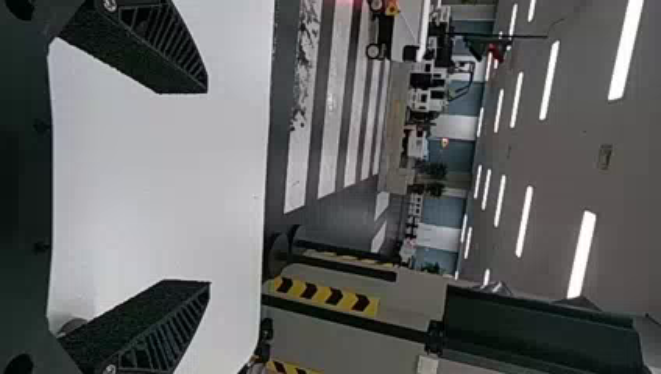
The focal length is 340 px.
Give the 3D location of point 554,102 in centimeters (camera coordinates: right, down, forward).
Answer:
(338.7, -129.7, 521.0)

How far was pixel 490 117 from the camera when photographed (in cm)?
1116.8

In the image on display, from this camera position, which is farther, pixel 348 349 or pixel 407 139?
pixel 407 139

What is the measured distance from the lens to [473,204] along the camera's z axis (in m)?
12.015

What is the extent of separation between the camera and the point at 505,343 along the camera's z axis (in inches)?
54.44

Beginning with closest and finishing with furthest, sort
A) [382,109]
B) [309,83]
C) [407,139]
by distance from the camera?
[309,83] < [382,109] < [407,139]

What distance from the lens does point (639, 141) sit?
285.5 centimetres

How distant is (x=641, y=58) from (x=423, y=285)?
2.838 metres

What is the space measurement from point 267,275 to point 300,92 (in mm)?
1356

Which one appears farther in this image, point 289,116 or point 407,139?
point 407,139

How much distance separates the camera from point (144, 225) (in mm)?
367

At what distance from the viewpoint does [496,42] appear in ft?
18.588

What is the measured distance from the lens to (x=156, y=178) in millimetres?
375

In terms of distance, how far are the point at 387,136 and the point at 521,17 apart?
16.053ft

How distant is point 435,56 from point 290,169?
24.632 feet

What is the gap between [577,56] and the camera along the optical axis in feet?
14.857

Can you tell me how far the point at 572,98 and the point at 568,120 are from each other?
28.7 cm

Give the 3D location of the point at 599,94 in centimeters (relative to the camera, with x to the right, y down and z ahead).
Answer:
(291.1, -101.0, 370.5)

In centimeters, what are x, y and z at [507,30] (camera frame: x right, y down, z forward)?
(497.1, -450.2, 973.1)

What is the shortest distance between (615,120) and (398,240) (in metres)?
9.731

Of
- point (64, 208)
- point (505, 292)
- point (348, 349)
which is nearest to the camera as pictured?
point (64, 208)

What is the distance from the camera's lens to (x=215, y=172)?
47.6 cm

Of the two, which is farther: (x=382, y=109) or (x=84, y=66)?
(x=382, y=109)
